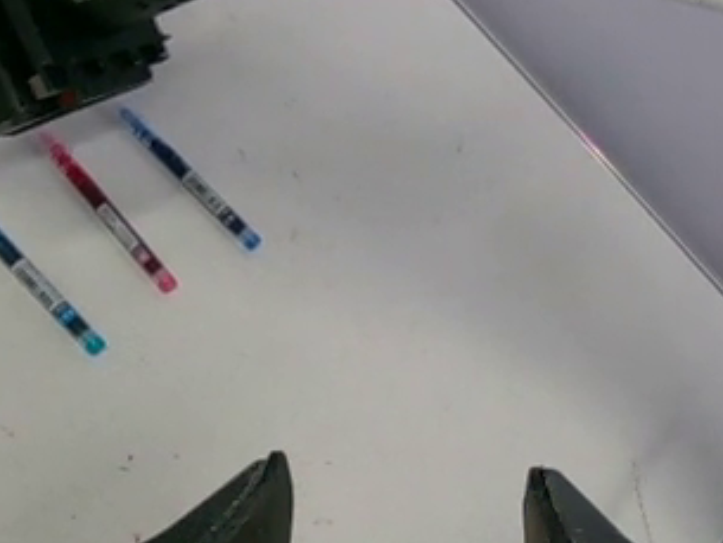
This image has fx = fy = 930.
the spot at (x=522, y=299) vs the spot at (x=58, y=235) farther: the spot at (x=522, y=299)
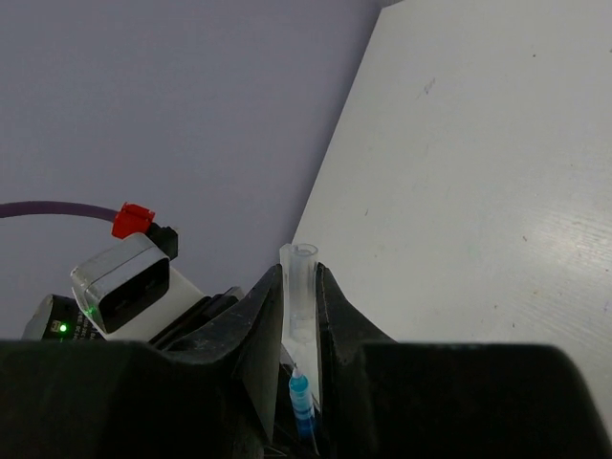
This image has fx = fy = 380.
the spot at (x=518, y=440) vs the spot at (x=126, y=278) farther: the spot at (x=126, y=278)
